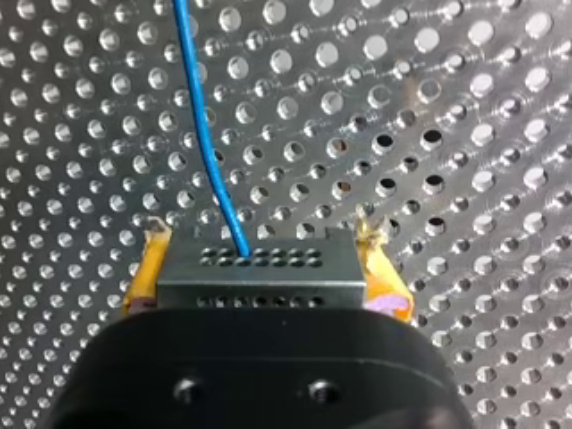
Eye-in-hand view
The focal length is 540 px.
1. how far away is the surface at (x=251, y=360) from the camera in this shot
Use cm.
7.8 cm.
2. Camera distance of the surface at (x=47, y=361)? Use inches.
13.5 in.
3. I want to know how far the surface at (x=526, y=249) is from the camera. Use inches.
9.4 in.
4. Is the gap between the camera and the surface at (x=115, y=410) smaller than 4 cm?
Nope.
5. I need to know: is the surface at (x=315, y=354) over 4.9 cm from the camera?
Yep.
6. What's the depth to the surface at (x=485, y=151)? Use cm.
22.8 cm.
